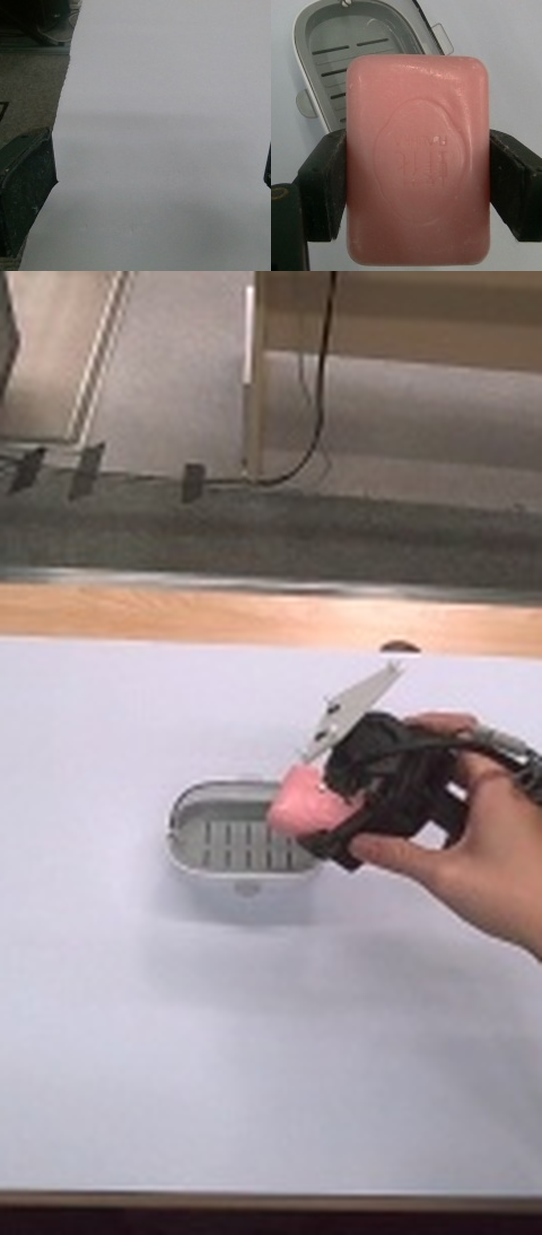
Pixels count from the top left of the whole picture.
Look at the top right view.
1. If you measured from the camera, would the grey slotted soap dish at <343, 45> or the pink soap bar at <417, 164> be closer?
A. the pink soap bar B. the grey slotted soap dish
A. the pink soap bar
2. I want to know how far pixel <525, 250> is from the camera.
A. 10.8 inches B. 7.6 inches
B. 7.6 inches
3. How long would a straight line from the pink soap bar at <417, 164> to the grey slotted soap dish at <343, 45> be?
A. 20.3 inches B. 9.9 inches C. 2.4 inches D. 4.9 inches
D. 4.9 inches
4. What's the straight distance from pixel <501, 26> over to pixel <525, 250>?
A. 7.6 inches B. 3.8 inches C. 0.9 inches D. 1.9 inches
A. 7.6 inches
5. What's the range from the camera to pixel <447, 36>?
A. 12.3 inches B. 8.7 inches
B. 8.7 inches
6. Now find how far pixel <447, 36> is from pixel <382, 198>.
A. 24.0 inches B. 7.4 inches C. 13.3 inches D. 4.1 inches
B. 7.4 inches
